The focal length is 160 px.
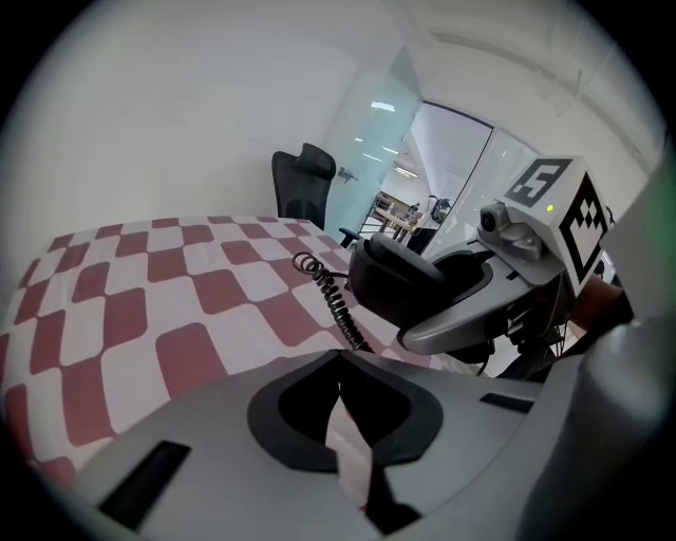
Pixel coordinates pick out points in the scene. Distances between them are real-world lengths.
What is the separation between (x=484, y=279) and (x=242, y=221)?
493mm

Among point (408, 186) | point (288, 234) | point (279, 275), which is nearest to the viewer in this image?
point (279, 275)

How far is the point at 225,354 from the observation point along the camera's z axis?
0.469 feet

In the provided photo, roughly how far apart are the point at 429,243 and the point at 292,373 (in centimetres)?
195.7

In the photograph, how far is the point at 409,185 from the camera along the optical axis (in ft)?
10.037

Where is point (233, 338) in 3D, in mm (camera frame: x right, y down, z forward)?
(-122, 79, 162)

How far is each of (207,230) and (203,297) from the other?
200 millimetres

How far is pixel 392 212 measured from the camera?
2.918 meters

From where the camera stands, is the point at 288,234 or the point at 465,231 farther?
the point at 465,231

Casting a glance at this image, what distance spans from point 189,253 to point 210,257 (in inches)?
1.65

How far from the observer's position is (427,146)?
2298 millimetres

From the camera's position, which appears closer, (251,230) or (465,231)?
(251,230)

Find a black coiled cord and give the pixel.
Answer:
(330, 296)

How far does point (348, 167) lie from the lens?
1.263 m

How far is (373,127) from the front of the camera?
1123 mm

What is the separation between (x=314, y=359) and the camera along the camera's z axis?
0.090 metres

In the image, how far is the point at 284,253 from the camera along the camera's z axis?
13.87 inches

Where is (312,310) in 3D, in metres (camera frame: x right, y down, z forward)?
(-0.041, 0.062, 0.253)
